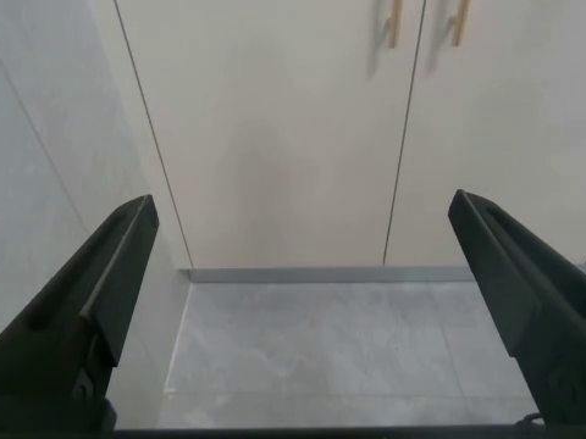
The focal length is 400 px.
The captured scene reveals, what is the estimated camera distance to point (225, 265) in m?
0.808

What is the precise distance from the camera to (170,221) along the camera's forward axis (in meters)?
0.727

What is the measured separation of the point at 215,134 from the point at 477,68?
0.396 metres

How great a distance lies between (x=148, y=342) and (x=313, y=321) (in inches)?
13.46

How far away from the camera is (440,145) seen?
64.9 centimetres

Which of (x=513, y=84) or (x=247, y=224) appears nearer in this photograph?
(x=513, y=84)

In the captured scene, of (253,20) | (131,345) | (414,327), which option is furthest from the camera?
(414,327)

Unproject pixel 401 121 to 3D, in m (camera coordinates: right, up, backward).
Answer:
(0.164, 0.151, -0.618)

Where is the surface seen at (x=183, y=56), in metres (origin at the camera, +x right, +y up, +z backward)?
(-0.153, 0.226, -0.542)

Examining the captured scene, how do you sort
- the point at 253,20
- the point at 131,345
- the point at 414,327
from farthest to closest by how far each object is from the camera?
the point at 414,327 > the point at 131,345 > the point at 253,20

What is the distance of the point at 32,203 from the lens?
0.397 metres

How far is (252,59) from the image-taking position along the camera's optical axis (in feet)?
1.802

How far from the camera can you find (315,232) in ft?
2.495

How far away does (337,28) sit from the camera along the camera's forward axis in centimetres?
52.8

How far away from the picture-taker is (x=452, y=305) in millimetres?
876

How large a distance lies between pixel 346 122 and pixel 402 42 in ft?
0.442

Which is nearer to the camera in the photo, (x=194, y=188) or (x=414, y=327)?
(x=194, y=188)

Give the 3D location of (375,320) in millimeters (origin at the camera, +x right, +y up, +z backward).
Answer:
(174, -216, -852)

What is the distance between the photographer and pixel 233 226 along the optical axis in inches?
29.25

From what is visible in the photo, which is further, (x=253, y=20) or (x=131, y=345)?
(x=131, y=345)

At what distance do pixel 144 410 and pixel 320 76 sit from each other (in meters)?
0.612

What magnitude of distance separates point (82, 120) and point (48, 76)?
0.069 m

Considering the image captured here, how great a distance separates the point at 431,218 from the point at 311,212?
226 mm
